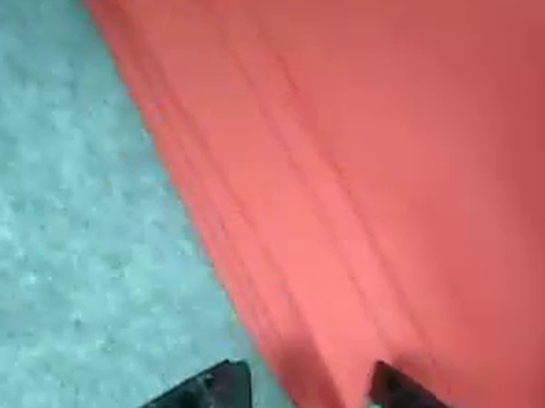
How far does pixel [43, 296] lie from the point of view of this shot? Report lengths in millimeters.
152 millimeters
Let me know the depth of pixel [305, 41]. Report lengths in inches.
5.2 inches
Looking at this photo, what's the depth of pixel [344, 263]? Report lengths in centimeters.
14.4 centimeters
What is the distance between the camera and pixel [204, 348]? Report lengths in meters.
0.156 meters
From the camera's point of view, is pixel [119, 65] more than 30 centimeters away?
no
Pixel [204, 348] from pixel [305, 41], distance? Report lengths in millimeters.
60 millimeters
